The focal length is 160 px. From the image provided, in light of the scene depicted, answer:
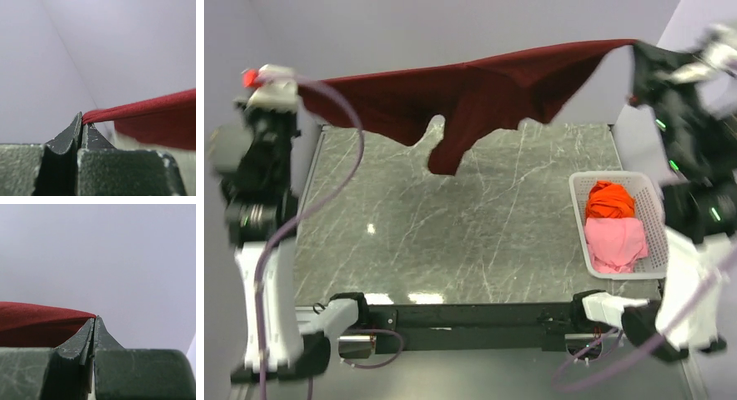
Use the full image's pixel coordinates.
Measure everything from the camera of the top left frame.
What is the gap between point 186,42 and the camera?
1.707 feet

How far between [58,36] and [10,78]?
0.976 ft

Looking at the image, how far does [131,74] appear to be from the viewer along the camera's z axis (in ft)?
2.080

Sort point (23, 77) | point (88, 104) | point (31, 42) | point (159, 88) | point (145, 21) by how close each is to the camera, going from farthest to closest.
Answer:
point (88, 104)
point (159, 88)
point (145, 21)
point (31, 42)
point (23, 77)

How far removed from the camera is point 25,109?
393 mm

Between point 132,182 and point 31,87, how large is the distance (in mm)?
441

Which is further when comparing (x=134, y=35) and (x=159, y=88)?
(x=159, y=88)

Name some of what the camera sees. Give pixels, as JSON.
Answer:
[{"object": "cloth", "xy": [156, 110]}]

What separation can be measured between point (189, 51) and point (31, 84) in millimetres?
506

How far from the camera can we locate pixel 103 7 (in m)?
0.511

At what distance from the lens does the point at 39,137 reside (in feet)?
1.348

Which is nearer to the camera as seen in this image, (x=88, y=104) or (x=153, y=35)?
(x=153, y=35)

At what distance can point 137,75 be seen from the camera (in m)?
0.631

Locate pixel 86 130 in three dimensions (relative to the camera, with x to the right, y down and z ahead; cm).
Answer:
(-0.7, 2.1, 10.1)

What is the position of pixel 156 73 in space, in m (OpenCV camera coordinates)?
(0.218, -0.093, 0.609)

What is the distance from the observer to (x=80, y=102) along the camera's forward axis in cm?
64.2

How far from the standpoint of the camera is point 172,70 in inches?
23.24

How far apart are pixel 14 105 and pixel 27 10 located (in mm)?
316
